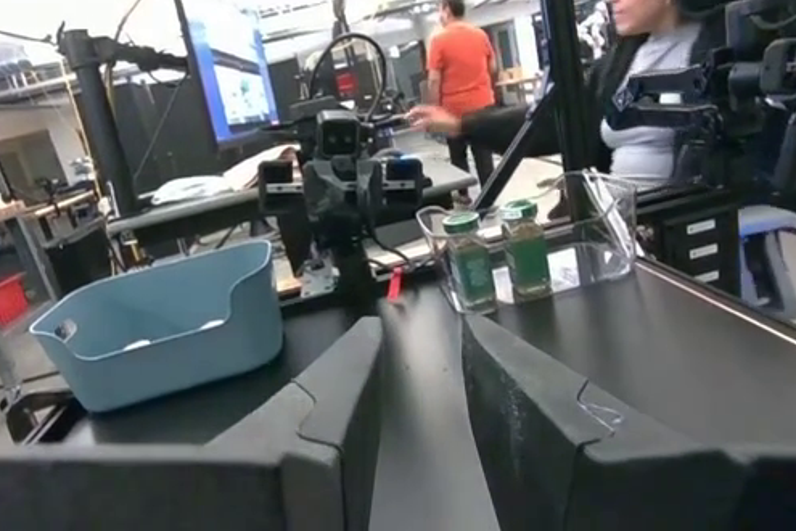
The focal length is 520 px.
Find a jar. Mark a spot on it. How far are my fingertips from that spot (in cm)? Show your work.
Where the fingertips would meet: at (424, 337), depth ≈ 11.0 cm
Jar: at (526, 258), depth ≈ 61.3 cm
Ahead = object depth − fingertip depth = 61.3 − 11.0 = 50.3 cm
Right of the fingertips ≈ 16.7 cm
Down from the fingertips ≈ -0.5 cm
Straight-line distance = √(ahead² + right² + down²) = √(50.3² + 16.7² + (-0.5)²) = 53.0 cm
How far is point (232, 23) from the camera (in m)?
1.262
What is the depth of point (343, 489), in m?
0.060
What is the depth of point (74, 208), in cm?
520.6
